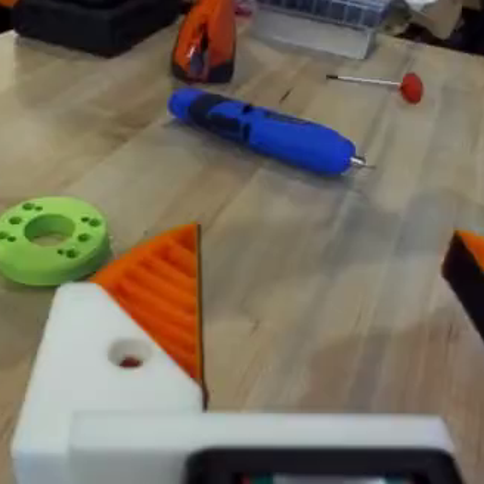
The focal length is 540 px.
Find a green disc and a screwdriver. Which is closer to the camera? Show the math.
Green disc: at (49, 241), depth: about 42.5 cm
Screwdriver: at (282, 136), depth: about 52.7 cm
Compare the depths: 42.5 < 52.7
Closer to the camera: green disc
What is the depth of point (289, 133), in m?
0.52
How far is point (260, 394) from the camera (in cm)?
33.2
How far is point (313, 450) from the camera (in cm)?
9.9
